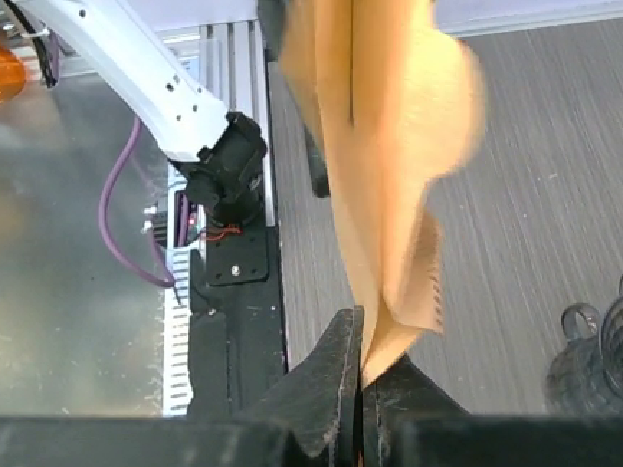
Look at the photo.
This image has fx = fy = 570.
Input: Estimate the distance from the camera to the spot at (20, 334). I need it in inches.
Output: 25.6 inches
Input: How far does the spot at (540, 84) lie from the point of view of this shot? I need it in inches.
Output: 28.4 inches
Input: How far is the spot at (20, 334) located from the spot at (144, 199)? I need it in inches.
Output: 8.0 inches
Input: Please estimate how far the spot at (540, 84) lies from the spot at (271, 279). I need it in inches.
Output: 17.1 inches
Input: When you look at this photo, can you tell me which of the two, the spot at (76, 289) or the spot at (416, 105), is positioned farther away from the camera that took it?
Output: the spot at (76, 289)
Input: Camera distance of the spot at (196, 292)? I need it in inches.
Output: 25.3 inches
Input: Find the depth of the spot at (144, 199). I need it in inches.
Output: 28.2 inches
